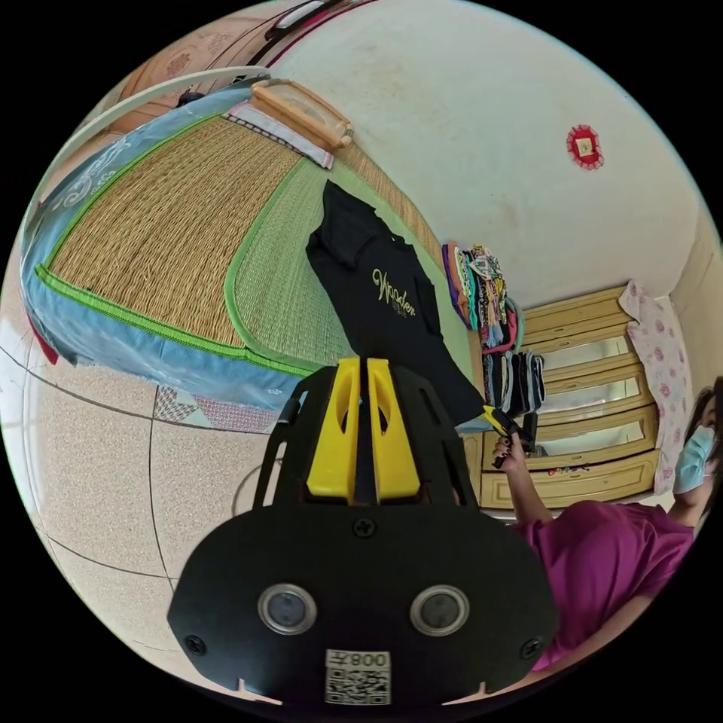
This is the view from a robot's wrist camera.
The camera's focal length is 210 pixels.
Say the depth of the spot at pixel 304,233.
About 49.5 centimetres
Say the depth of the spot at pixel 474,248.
About 139.9 centimetres
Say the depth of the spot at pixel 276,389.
About 43.8 centimetres
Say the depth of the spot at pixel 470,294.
About 135.8 centimetres
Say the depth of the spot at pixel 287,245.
About 44.7 centimetres
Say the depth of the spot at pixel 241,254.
About 35.4 centimetres
